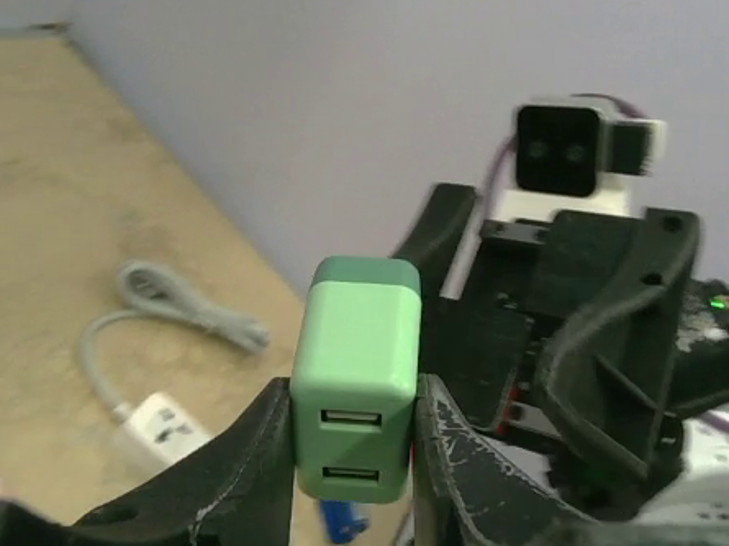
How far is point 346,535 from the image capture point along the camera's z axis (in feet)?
2.004

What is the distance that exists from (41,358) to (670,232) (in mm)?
485

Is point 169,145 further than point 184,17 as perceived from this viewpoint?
Yes

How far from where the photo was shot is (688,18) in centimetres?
61.3

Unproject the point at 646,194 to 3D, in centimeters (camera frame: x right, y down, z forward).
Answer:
(30.5, -8.5, 67.6)

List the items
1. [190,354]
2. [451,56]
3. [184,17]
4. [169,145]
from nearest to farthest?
[190,354], [451,56], [184,17], [169,145]

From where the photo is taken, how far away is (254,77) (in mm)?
792

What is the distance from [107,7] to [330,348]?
85.2 cm

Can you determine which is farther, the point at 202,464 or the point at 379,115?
the point at 379,115

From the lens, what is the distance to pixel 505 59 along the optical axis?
2.250 feet

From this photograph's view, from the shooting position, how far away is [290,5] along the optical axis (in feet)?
2.460

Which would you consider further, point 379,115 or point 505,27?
point 379,115

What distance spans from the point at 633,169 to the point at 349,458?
218mm

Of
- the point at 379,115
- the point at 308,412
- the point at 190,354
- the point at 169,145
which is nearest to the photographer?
the point at 308,412

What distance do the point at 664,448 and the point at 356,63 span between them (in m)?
0.554

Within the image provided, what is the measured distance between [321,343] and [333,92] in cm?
67.0

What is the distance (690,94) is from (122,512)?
27.44 inches

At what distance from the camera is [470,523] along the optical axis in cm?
6.7

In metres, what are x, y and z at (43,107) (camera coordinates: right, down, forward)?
(-0.352, -0.181, 0.713)

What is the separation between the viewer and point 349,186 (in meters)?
0.791

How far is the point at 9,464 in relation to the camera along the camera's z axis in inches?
18.09

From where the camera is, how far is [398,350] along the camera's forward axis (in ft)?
0.432

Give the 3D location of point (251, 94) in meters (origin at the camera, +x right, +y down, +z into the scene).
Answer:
(-0.140, -0.221, 0.799)
